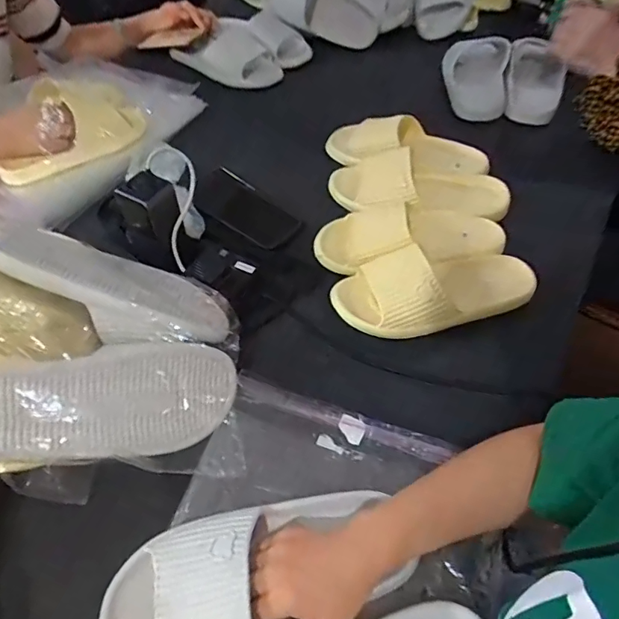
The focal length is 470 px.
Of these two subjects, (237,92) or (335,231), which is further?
(237,92)

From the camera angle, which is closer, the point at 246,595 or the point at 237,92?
the point at 246,595

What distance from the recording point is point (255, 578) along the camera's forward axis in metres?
0.35

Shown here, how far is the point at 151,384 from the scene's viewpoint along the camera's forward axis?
44.7cm

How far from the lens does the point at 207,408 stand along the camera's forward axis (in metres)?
0.47

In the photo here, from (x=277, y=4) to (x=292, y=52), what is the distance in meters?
0.12

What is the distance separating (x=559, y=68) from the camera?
38.25 inches

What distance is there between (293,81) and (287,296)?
63.8 cm

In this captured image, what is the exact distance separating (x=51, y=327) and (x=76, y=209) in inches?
11.59

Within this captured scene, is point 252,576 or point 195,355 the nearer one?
point 252,576

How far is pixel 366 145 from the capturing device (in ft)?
2.54

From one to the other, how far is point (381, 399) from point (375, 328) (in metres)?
0.09

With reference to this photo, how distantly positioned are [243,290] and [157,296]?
0.12 metres

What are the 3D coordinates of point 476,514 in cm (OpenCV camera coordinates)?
(14.2, 17.6, 39.7)

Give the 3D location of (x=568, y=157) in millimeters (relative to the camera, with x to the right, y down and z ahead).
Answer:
(433, -251, 827)

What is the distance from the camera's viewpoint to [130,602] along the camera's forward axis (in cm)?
36.2

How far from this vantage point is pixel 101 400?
422 millimetres

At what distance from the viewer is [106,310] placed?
0.47 m

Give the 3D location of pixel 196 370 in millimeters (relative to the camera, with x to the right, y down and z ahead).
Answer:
(-115, 63, 469)

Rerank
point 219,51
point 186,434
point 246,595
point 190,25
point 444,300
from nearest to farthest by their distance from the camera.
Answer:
1. point 246,595
2. point 186,434
3. point 444,300
4. point 219,51
5. point 190,25

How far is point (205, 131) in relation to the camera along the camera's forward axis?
886 millimetres

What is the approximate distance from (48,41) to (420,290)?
39.91 inches

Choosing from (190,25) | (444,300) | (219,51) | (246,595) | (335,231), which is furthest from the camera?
(190,25)
